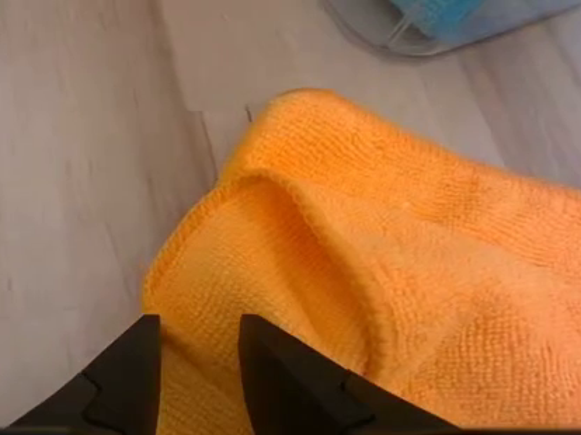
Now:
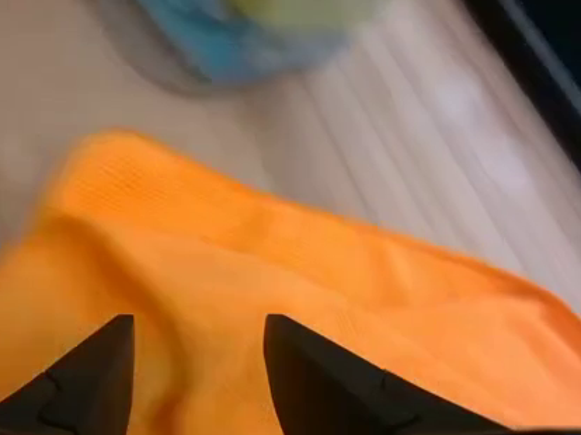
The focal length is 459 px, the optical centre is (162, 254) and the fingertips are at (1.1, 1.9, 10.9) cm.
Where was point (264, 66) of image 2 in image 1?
[502, 16]
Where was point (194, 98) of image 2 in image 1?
[410, 60]
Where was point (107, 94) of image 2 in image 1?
[313, 60]
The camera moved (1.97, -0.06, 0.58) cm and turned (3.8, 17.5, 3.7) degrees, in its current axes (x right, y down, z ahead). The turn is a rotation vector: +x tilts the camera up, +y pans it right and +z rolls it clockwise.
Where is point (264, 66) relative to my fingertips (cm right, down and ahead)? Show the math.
In image 1: (502, 16)
Lens distortion: small, but the shift is too small to rely on once the turn is undone
Depth: about 20.1 cm
Right of the camera = (x - centre x) * depth / focal length = (264 - 162) * 20.1 / 459 = 4.5 cm
Down from the camera = (y - centre y) * depth / focal length = (66 - 254) * 20.1 / 459 = -8.2 cm
Offset = (right, down, depth) - fingertips = (4.5, -8.2, 20.1) - (1.1, 1.9, 10.9) = (3.4, -10.1, 9.2) cm
Is that point where the fingertips would close? no
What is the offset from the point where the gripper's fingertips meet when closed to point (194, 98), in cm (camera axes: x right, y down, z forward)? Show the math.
In image 1: (410, 60)
Lens distortion: small
Without the rotation = (410, 60) rotated by (-3.8, -17.5, -3.7) degrees = (237, 103)
Shift in x = 237 - 194 = 43 px
Pixels from centre = 237 - 162 = 75 px
Depth = (focal length * move right - pixels from centre * move ahead) / shift = (459 * 1.97 - 75 * 0.58) / 43 = (904.23 - 43.5) / 43 = 860.73 / 43 = 20.0 cm
Right of the camera = (x - centre x) * depth / focal length = (194 - 162) * 20.0 / 459 = 1.4 cm
Down from the camera = (y - centre y) * depth / focal length = (98 - 254) * 20.0 / 459 = -6.8 cm
Offset = (right, down, depth) - fingertips = (1.4, -6.8, 20.0) - (1.1, 1.9, 10.9) = (0.3, -8.7, 9.1) cm
Is that point where the fingertips would close? no
